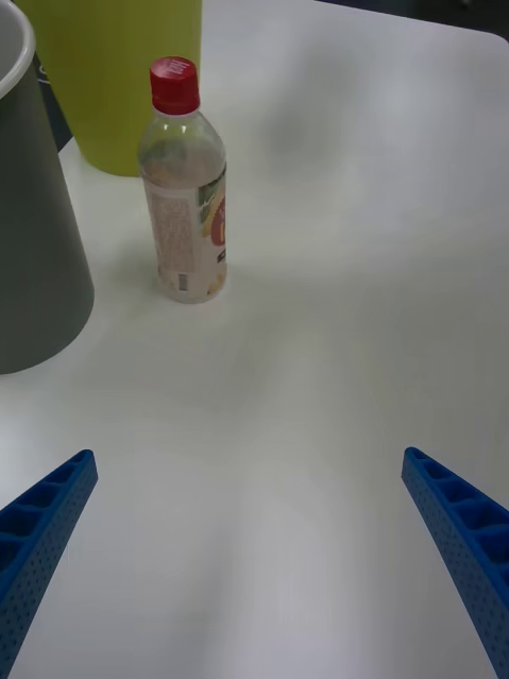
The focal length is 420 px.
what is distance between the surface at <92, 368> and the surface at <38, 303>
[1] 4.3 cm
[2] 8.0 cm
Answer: [2] 8.0 cm
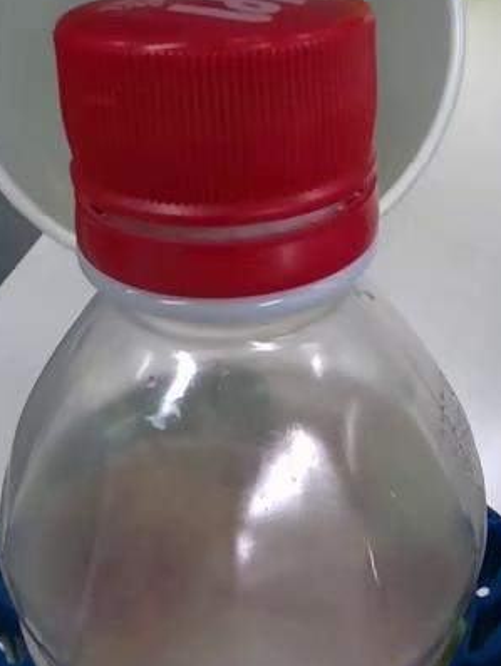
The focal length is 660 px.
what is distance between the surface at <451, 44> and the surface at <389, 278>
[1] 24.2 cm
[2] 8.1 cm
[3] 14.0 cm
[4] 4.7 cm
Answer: [1] 24.2 cm
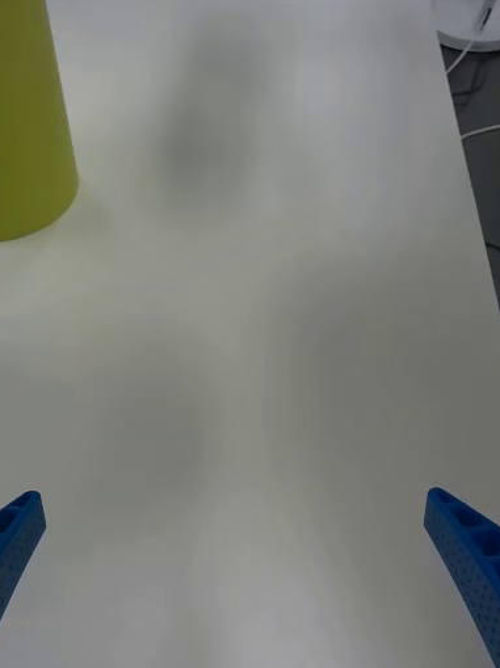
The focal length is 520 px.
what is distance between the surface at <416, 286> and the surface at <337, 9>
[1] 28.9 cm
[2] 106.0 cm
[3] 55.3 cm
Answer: [3] 55.3 cm
